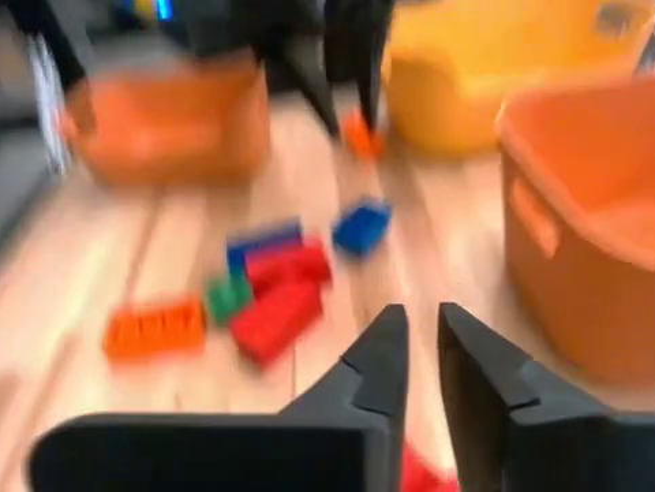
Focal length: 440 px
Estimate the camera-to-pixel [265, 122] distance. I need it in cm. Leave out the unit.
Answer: 50.8
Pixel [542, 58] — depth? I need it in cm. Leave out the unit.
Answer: 56.4
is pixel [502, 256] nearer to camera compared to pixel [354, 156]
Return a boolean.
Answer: true
